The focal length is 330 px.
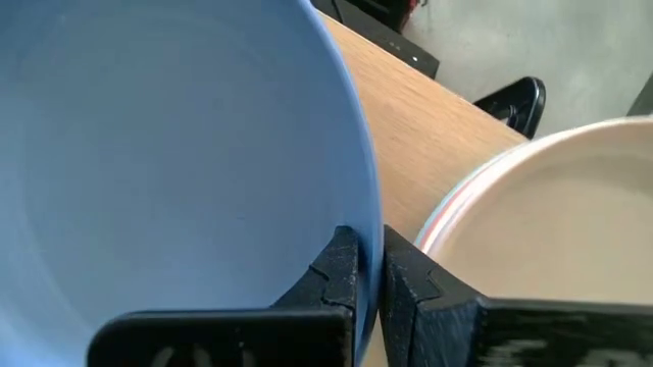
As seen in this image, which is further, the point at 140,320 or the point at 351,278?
the point at 351,278

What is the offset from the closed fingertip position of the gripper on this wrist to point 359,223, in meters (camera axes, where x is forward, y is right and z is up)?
(-0.008, -0.002, 0.006)

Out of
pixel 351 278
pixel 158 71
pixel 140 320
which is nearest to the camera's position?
pixel 140 320

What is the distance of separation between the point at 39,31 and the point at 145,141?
0.061m

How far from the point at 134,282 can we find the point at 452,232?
0.452 ft

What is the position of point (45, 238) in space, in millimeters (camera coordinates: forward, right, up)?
(148, -130, -25)

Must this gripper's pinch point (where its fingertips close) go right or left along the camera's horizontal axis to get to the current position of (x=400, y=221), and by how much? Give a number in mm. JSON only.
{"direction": "right", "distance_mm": 22}

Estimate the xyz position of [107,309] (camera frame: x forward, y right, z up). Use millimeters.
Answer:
(145, -100, -56)

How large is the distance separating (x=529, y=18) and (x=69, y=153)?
144.6cm

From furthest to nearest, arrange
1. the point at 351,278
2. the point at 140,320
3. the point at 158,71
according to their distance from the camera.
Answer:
1. the point at 158,71
2. the point at 351,278
3. the point at 140,320

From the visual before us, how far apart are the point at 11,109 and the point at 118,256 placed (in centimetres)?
7.8

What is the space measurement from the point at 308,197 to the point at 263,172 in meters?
0.021

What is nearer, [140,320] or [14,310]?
[140,320]

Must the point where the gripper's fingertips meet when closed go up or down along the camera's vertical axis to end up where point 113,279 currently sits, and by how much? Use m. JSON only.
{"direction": "down", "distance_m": 0.024}

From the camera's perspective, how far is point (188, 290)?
5.52 inches

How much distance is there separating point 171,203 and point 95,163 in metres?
0.040

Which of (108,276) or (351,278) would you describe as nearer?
(351,278)

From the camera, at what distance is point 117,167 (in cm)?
14.4

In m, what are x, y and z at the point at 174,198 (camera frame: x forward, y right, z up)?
(0.141, -0.068, -0.006)

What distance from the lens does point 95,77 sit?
139 mm

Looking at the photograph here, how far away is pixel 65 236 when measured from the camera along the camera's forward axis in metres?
0.148

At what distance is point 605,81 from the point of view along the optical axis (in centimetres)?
118.9

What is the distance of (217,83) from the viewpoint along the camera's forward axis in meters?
0.127

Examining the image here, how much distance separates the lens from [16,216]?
14.6 centimetres

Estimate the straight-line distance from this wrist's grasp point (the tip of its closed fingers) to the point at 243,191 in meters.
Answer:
0.054

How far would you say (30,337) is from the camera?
0.140 m

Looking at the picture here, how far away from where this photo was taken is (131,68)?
0.136m
